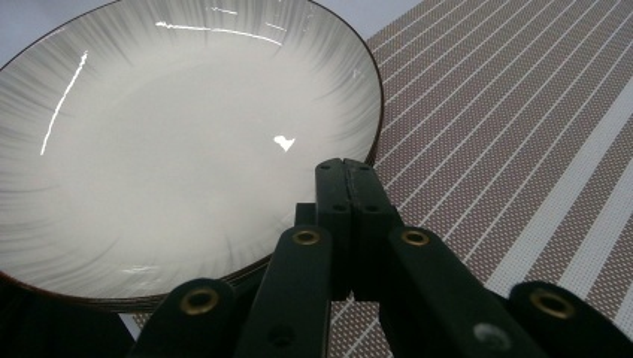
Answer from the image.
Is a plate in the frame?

Yep.

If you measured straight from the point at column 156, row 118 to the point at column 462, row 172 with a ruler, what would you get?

The distance is about 176 millimetres.

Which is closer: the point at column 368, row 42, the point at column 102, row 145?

Pretty sure it's the point at column 102, row 145.

